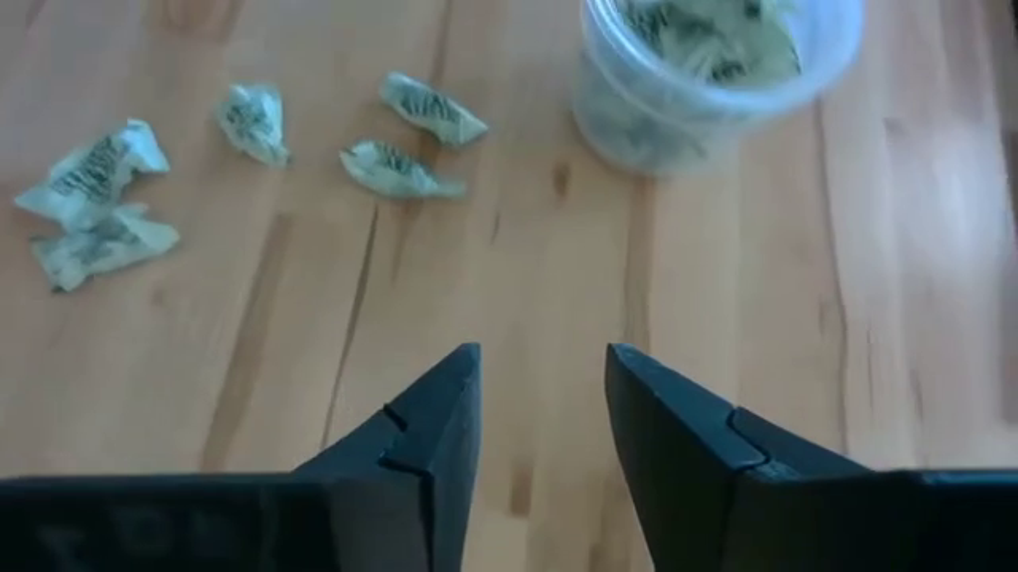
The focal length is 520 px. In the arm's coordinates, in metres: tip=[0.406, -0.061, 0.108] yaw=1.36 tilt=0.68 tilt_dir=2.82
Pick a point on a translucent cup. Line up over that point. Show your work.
Translucent cup: at (659, 118)
Spot straight below the gripper: (505, 412)
Offset right in the picture ≈ 0.054 m
Offset up in the picture ≈ 0.109 m
Picture right, in the arm's axes = (cos(yaw), sin(yaw)) = (cos(1.36), sin(1.36)) = (0.209, 0.978)
Picture up, in the arm's axes = (-sin(yaw), cos(yaw)) = (-0.978, 0.209)
Move = offset right · picture right + offset up · picture up = 0.054 · (0.209, 0.978) + 0.109 · (-0.978, 0.209) = (-0.095, 0.076) m
New position = tip + move = (0.406, -0.061) + (-0.095, 0.076) = (0.311, 0.015) m
Length of the move = √((-0.095)² + 0.076²) = 0.122 m
Lined up already (within 0.02 m)? 0.122 ≥ 0.02, so no
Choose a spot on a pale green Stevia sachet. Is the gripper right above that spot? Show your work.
Pale green Stevia sachet: at (379, 166)
Spot straight below the gripper: (505, 412)
Offset right in the picture ≈ -0.058 m
Offset up in the picture ≈ 0.106 m
Picture right, in the arm's axes = (cos(yaw), sin(yaw)) = (cos(1.36), sin(1.36)) = (0.209, 0.978)
Picture up, in the arm's axes = (-sin(yaw), cos(yaw)) = (-0.978, 0.209)
Move = offset right · picture right + offset up · picture up = -0.058 · (0.209, 0.978) + 0.106 · (-0.978, 0.209) = (-0.116, -0.035) m
New position = tip + move = (0.406, -0.061) + (-0.116, -0.035) = (0.290, -0.096) m
Length of the move = √((-0.116)² + (-0.035)²) = 0.121 m
Lined up (within 0.02 m)? 0.121 ≥ 0.02, so no
